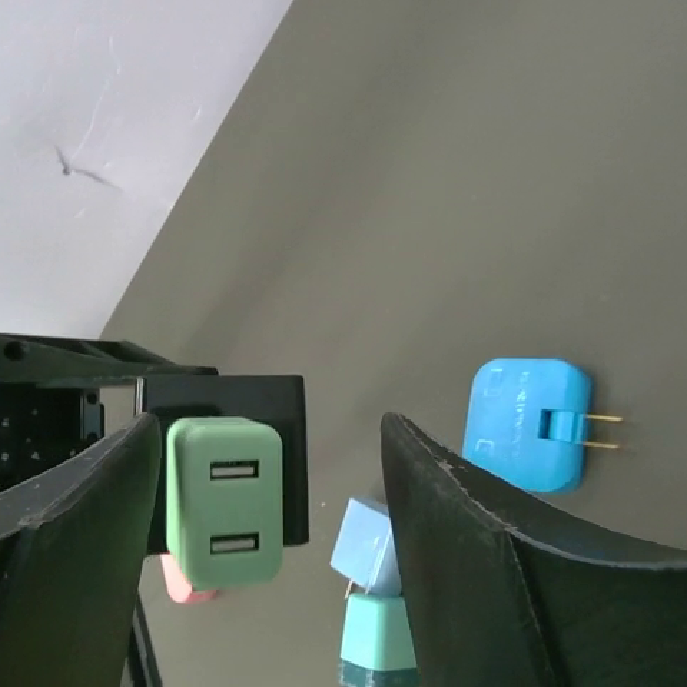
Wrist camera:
Is a left pan the correct fix for the green USB plug being off-centre?

Yes

With the photo rotated by one half turn, is the green USB plug to the left or right of the blue cube socket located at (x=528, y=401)?

Right

Is more or less of the blue cube socket found on the photo's right half than on its left half?

More

If the blue cube socket and the green USB plug were towed in a line straight toward the camera, would the green USB plug be in front?

Yes

